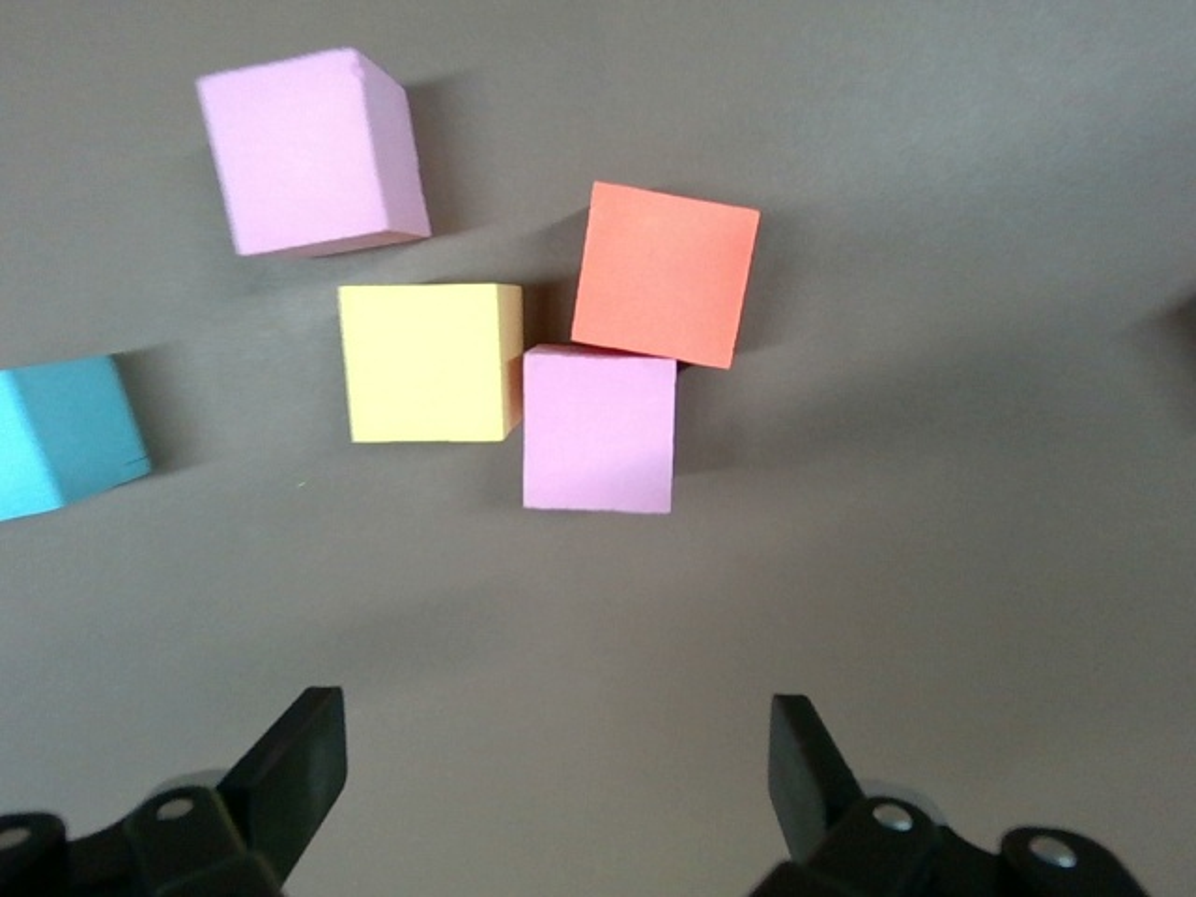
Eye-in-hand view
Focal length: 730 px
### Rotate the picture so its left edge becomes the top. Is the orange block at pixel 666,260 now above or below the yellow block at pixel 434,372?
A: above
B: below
B

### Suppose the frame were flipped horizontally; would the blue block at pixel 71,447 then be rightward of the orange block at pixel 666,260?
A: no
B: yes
B

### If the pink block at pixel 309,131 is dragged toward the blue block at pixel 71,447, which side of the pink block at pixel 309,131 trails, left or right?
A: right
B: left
A

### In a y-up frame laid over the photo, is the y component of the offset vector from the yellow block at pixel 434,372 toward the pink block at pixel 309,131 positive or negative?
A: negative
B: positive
B

